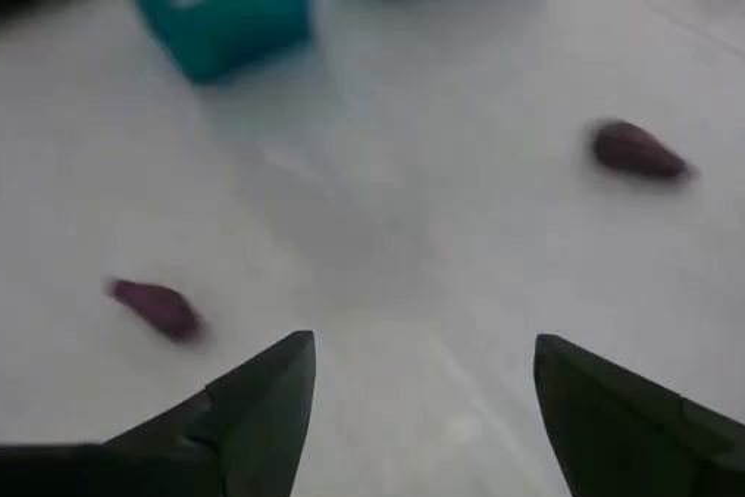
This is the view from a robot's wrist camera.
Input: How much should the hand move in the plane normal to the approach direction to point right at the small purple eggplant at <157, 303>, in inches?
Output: left 5.1in / down 2.0in
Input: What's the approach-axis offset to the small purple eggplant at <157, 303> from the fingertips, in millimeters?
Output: 130mm
